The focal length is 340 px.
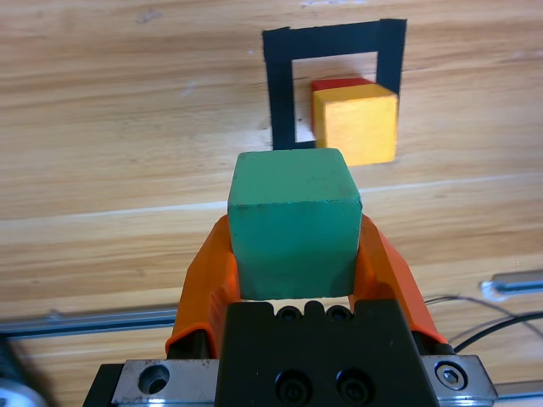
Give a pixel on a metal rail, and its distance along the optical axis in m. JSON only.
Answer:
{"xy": [84, 322], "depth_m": 0.333}

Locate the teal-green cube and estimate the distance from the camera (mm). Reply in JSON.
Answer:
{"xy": [293, 222], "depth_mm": 107}

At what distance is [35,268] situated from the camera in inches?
12.49

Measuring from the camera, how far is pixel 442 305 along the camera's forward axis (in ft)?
1.197

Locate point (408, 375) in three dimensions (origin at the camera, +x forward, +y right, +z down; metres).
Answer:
(0.063, 0.026, 0.032)

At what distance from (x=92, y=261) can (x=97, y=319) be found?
0.065 meters

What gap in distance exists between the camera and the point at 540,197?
0.306 meters

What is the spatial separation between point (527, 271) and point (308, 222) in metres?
0.359

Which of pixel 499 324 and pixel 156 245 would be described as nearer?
pixel 156 245

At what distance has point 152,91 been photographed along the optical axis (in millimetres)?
248

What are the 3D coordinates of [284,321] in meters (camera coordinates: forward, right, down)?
(0.076, 0.003, 0.026)

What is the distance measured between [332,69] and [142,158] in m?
0.164

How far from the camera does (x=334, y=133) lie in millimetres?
188

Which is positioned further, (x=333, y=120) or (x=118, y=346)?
(x=118, y=346)

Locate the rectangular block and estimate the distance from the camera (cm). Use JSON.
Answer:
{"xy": [356, 127], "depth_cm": 18.7}

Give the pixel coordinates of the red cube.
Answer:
[340, 82]

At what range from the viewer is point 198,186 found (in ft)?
0.936

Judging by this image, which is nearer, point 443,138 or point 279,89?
point 279,89

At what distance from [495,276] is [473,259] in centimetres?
3.9

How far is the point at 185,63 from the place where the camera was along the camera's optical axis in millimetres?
240

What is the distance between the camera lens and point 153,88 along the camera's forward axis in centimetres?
24.7
